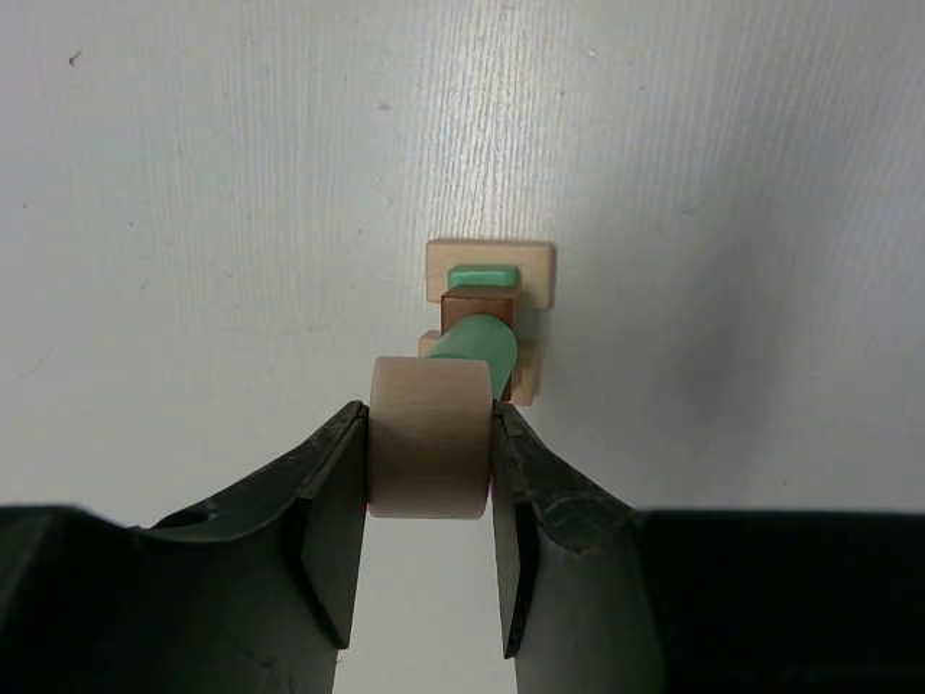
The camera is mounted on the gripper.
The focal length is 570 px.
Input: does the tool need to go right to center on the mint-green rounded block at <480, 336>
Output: Yep.
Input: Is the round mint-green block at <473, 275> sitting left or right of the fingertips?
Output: Right, no doubt.
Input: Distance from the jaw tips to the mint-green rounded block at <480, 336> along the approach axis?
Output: Around 5.4 centimetres forward.
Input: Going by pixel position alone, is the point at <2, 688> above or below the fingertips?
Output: In the frame, the point at <2, 688> is below the fingertips.
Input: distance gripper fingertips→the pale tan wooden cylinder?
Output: Around 1.8 centimetres to the pale tan wooden cylinder.
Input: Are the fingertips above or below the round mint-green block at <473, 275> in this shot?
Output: In the shot, the fingertips are below the round mint-green block at <473, 275>.
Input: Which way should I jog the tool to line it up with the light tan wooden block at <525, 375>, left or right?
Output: Going by the photo, right.
